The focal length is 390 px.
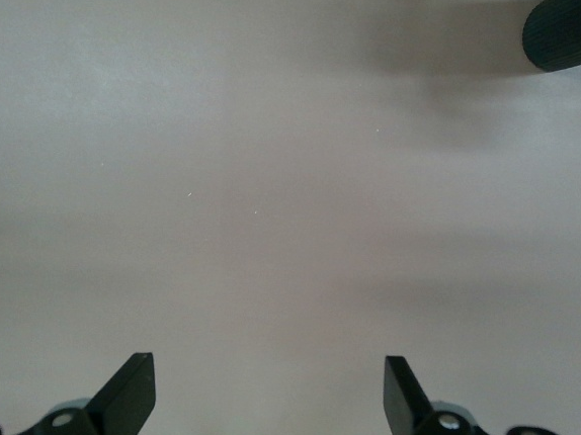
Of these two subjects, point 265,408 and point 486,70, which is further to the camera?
point 265,408

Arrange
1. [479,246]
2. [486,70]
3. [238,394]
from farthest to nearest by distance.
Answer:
1. [238,394]
2. [479,246]
3. [486,70]

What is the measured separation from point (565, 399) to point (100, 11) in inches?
36.36

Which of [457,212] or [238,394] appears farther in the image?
[238,394]

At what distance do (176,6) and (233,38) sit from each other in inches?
3.35

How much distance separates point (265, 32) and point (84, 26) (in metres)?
0.245

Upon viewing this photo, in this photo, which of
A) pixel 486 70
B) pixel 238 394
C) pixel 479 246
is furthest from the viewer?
pixel 238 394

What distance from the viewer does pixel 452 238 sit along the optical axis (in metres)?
0.583

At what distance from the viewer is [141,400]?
139 millimetres

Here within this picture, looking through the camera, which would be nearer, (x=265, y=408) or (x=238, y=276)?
(x=238, y=276)

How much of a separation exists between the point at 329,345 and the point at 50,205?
0.472 m

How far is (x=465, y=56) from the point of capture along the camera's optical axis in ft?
1.757

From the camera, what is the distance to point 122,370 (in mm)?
134

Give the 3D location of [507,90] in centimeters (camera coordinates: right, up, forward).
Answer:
(30.6, 17.9, 54.3)

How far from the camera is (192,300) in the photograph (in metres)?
0.605

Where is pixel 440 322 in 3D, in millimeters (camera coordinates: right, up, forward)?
(237, -165, 608)

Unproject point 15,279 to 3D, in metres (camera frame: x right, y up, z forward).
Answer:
(-0.420, -0.095, 0.602)

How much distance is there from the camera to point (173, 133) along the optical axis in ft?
1.833

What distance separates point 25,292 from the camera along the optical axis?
1.986ft

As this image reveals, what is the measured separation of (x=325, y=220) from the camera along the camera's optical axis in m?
0.580

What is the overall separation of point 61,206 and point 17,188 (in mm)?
66

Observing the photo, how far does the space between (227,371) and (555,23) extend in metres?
0.653

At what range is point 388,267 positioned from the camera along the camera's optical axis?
1.944 ft
